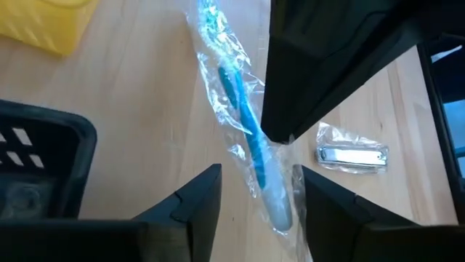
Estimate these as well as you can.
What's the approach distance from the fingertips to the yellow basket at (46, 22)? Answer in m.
0.008 m
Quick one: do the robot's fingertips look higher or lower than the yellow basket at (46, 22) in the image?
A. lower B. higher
A. lower
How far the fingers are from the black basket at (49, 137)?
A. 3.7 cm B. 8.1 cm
B. 8.1 cm
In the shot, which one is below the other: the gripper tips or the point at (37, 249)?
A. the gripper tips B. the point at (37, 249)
B. the point at (37, 249)
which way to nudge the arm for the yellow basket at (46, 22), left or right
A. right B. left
B. left
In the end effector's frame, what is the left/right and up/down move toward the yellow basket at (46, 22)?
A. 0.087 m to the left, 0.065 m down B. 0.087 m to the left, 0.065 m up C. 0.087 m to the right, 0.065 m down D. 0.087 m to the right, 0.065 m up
B. 0.087 m to the left, 0.065 m up
